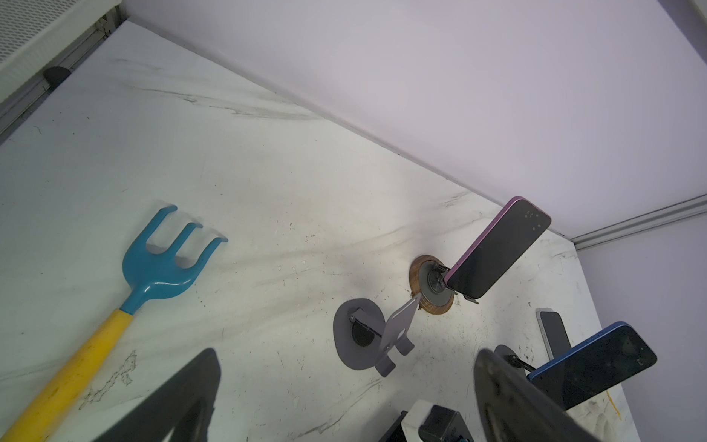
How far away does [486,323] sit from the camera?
465mm

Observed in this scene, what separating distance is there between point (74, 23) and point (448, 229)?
531mm

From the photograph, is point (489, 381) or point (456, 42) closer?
point (489, 381)

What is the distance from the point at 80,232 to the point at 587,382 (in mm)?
649

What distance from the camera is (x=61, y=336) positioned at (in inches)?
8.60

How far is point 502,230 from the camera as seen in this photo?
1.091 feet

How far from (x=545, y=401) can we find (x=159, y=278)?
30.4 centimetres

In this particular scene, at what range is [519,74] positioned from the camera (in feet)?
1.356

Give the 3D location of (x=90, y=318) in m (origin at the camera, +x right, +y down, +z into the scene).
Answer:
(-0.243, 0.085, 0.231)

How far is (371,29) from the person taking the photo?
1.249ft

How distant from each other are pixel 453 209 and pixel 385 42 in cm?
32.8

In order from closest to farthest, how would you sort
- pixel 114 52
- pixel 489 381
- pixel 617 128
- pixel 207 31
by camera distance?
pixel 489 381
pixel 114 52
pixel 207 31
pixel 617 128

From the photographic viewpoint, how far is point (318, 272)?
0.352 metres

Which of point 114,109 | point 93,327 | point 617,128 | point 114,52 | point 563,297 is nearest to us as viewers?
point 93,327

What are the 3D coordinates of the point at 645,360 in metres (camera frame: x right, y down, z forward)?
(0.390, 0.175, 0.346)

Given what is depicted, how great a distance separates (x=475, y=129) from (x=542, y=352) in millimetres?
431

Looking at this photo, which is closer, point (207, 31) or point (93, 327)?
point (93, 327)

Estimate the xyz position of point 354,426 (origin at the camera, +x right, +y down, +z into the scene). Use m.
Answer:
(0.001, 0.225, 0.300)

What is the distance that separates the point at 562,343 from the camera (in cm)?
53.3

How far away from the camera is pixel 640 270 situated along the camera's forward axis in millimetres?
670

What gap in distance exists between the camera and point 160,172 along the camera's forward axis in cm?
30.7

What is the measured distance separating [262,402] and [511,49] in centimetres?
55.0
